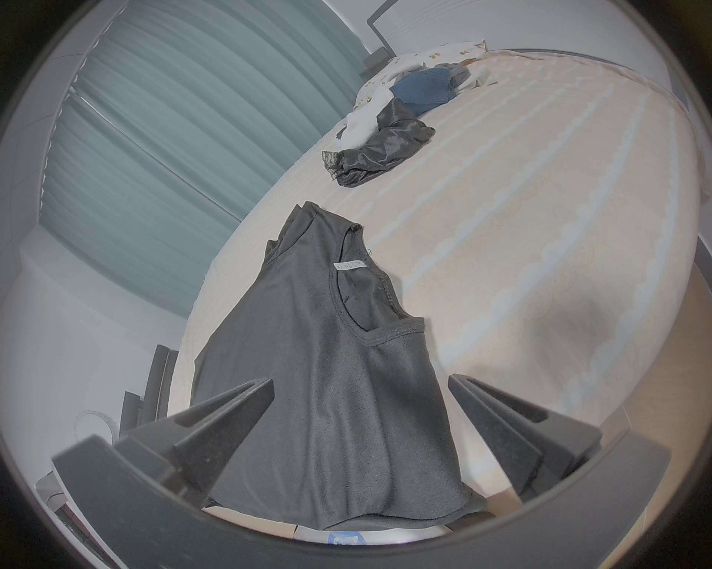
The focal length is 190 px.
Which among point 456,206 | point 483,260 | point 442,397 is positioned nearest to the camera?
point 442,397

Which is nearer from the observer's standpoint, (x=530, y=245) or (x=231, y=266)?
(x=530, y=245)

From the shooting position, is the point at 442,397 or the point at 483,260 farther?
the point at 483,260

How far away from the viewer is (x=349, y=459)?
0.122 m

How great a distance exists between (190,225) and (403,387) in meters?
1.971

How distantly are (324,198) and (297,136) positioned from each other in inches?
48.06

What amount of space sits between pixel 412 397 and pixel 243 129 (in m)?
1.692

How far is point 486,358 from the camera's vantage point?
11.0cm

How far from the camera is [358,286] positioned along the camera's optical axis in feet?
0.674

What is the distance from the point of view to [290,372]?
0.692 ft

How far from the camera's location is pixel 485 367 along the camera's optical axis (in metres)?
0.107

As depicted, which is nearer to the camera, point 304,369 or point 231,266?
point 304,369

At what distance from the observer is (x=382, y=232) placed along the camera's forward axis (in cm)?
23.6

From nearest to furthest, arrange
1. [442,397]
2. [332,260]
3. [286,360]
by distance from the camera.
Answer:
[442,397] < [286,360] < [332,260]

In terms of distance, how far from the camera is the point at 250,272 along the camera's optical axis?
0.492m

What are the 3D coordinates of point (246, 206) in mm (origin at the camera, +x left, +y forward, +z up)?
(902, 1384, 650)

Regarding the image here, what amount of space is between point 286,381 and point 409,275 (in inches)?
7.26

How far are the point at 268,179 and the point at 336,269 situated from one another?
148.5 cm

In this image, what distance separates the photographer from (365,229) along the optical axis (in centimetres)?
25.9

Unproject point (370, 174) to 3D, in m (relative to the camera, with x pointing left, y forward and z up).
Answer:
(-0.026, 0.320, 0.201)

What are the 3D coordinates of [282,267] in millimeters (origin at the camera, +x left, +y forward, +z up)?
(138, 348, 33)

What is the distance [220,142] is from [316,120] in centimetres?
71.9

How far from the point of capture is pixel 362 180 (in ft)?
1.074
